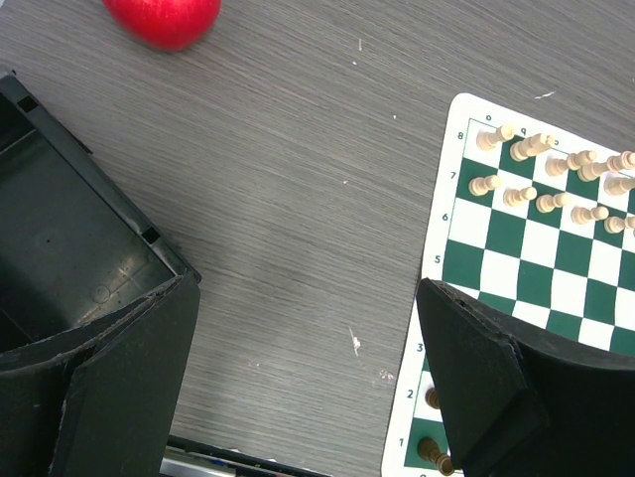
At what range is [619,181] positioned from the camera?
359 millimetres

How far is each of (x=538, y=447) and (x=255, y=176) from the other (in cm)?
25.3

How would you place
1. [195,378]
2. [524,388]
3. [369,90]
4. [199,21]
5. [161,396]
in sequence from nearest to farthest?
[524,388] < [161,396] < [199,21] < [195,378] < [369,90]

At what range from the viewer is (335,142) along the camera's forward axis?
0.311 m

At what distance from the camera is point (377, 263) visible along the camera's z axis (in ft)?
1.018

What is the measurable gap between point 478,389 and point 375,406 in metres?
0.222

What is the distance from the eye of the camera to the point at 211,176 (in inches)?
11.27

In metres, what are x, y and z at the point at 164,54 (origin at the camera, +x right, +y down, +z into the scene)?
(-0.114, -0.138, 0.285)

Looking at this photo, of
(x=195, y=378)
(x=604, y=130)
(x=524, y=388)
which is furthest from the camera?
(x=604, y=130)

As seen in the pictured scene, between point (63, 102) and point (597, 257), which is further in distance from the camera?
point (597, 257)

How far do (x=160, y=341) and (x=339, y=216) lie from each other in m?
0.210

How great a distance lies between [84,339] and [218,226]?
0.204 m

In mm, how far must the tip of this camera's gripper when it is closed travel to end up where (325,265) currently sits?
152

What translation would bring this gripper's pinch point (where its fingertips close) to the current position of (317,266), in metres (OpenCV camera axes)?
(0.002, 0.002, 0.150)

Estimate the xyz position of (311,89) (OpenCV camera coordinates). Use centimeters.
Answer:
(-0.6, -12.0, 30.9)

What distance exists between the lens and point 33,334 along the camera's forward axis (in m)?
0.249

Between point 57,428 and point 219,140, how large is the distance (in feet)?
0.818

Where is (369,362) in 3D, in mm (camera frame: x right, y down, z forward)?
(40, 94, 302)

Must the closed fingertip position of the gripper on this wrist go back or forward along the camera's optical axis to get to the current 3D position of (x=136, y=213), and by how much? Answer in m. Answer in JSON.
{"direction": "forward", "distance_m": 0.053}

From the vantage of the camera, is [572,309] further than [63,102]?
Yes

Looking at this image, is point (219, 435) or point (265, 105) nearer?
point (219, 435)

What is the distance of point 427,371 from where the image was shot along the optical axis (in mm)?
312

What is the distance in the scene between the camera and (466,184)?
13.16 inches

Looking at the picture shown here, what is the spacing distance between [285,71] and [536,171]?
0.788 ft

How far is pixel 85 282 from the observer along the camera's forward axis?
0.259m

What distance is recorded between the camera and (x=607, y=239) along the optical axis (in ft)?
1.194

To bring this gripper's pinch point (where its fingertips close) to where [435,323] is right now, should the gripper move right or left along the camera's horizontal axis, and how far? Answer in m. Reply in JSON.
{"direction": "right", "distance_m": 0.043}
